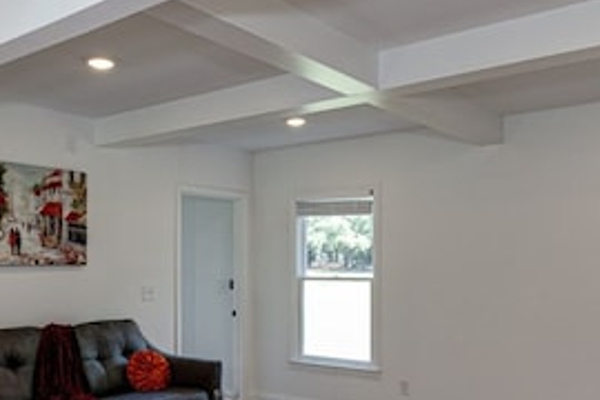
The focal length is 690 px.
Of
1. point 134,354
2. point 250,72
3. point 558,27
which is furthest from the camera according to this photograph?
point 134,354

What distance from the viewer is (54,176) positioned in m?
4.54

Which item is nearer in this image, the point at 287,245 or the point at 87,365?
the point at 87,365

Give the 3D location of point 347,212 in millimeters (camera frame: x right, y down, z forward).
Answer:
(378, 114, 5747)

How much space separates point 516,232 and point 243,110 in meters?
2.18

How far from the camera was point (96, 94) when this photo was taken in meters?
4.23

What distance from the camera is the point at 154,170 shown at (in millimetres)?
5331

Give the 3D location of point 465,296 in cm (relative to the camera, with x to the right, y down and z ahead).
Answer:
(119, 72, 510)

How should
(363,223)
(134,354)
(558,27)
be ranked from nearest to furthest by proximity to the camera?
1. (558,27)
2. (134,354)
3. (363,223)

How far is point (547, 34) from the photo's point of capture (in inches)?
118

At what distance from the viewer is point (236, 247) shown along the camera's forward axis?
6196mm

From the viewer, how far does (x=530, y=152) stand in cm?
492

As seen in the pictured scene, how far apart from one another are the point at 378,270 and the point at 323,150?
112 cm

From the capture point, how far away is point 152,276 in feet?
17.2

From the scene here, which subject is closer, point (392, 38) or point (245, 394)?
point (392, 38)

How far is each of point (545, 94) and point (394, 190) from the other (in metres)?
1.42

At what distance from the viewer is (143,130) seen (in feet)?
15.1

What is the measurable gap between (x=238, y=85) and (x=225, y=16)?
1.55 meters

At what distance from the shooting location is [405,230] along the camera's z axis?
17.7 ft

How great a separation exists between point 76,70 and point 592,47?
252 centimetres

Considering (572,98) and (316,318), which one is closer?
(572,98)

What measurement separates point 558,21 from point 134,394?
3121mm

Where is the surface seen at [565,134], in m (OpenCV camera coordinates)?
(1.75, -0.42, 4.78)
